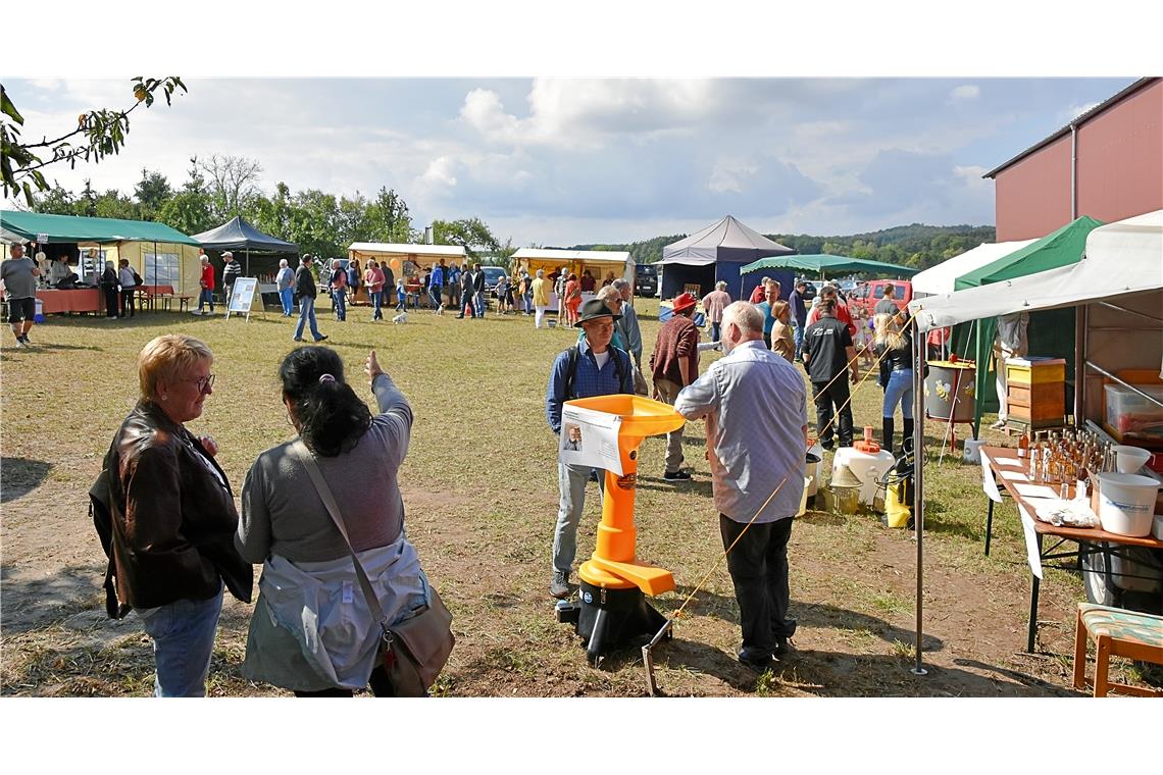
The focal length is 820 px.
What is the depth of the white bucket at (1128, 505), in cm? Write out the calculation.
Endpoints: (1095, 486), (1162, 486)
True size ≈ 32.4 cm
Apparent size = 1162 - 1095 = 67 px
Distance = focal length × true size / apparent size = 820 × 32.4 / 67 = 396.5 cm
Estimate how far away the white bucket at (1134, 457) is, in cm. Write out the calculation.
Endpoints: (1114, 455), (1152, 455)
True size ≈ 19.8 cm
Apparent size = 1152 - 1114 = 38 px
Distance = focal length × true size / apparent size = 820 × 19.8 / 38 = 427.3 cm
